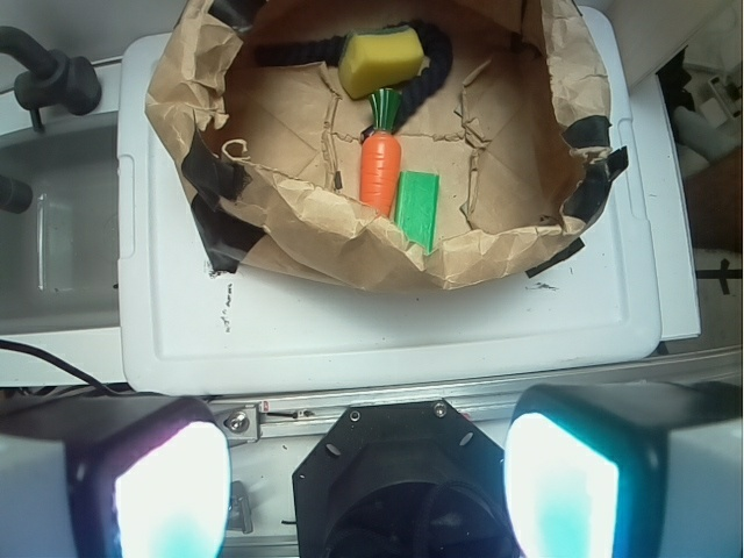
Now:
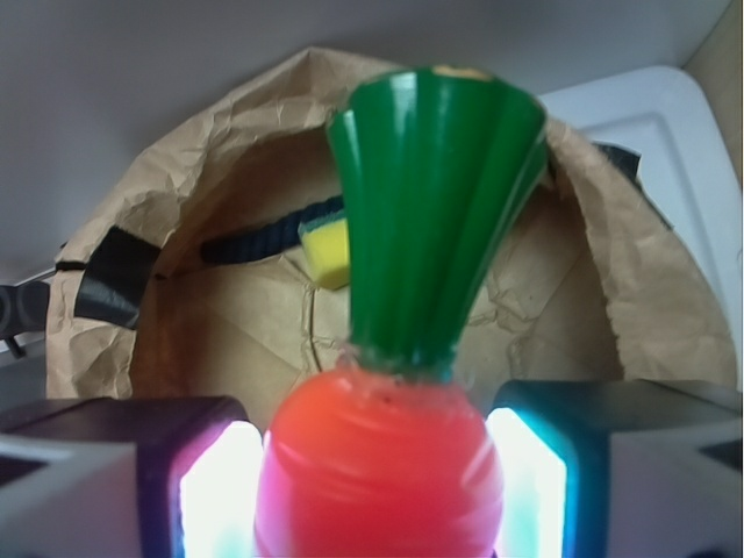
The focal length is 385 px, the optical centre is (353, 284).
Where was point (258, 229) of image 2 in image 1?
[305, 43]
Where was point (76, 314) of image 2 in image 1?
[209, 11]
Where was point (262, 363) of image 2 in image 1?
[288, 145]
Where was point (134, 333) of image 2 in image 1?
[240, 43]
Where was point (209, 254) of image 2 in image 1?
[263, 54]
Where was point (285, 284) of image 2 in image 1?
[317, 89]
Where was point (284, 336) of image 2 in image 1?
[309, 127]
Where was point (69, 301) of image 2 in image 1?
[206, 2]
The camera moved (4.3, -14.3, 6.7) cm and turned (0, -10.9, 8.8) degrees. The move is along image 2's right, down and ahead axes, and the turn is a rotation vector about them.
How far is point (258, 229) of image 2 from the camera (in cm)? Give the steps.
Match in image 1: (305, 43)
Lens distortion: too large to triangulate
Depth by eye ≈ 21.1 cm
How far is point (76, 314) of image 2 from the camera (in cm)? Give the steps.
Match in image 1: (209, 11)
Lens distortion: too large to triangulate
Depth by eye ≈ 13.4 cm
